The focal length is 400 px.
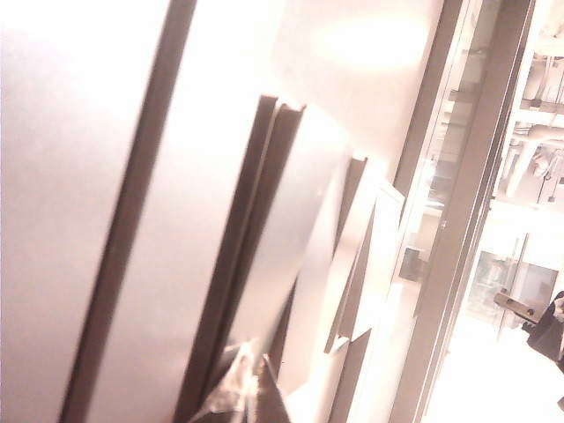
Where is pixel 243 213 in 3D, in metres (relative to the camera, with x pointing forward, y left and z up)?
(0.103, 0.012, 0.000)

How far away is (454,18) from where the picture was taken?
289mm

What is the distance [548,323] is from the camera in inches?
13.69

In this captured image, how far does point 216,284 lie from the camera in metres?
0.103

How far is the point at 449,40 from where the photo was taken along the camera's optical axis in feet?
0.947

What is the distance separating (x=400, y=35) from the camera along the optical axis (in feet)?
0.745

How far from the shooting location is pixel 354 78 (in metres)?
0.184

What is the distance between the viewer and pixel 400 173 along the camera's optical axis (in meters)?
0.291

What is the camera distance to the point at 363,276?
20.1 cm

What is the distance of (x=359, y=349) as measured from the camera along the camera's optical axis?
0.279m
